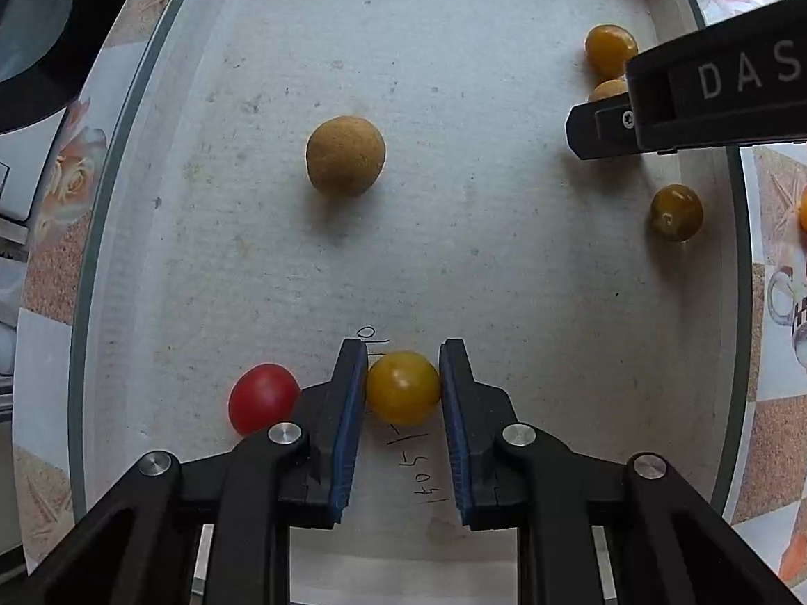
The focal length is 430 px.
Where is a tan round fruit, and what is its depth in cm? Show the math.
Position in the image: (344, 148)
Edge pixels: (345, 116), (345, 196)
Apparent size = 196 − 116 = 80 px
Physical size ≈ 2.4 cm
Distance = focal length × physical size / apparent size = 430 × 2.4 / 80 = 12.9 cm
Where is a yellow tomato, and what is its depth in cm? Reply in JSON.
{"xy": [401, 383], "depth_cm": 10.9}
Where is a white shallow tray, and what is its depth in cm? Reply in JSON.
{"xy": [425, 1], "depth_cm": 15.9}
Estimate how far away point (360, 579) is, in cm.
10.9
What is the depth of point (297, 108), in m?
0.146
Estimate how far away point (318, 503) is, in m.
0.062
